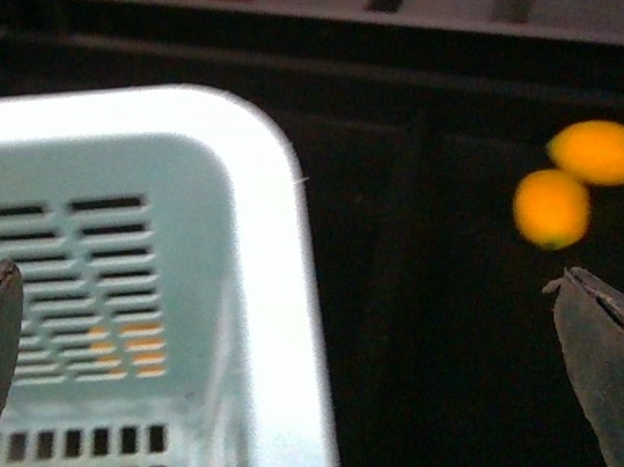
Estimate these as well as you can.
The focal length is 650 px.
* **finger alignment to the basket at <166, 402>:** left by 43 mm / down by 206 mm
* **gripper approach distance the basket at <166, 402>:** 140 mm
